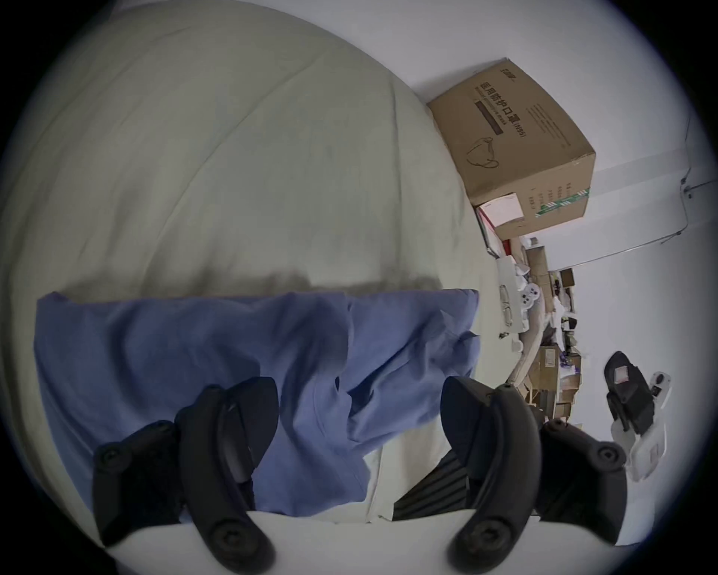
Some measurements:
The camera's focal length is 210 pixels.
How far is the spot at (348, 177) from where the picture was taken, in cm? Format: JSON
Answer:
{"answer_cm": 21.6}
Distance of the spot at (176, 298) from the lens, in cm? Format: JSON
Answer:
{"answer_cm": 9.5}
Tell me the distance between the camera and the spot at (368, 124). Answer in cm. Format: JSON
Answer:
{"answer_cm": 27.7}
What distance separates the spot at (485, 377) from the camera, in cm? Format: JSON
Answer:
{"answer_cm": 40.5}
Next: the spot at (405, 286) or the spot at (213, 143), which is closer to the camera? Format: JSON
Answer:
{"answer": "spot at (213, 143)"}
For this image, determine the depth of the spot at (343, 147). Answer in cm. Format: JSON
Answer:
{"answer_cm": 22.3}
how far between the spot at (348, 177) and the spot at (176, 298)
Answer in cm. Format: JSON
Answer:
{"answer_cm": 20.1}
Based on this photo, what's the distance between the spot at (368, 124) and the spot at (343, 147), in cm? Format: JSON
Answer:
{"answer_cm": 11.1}
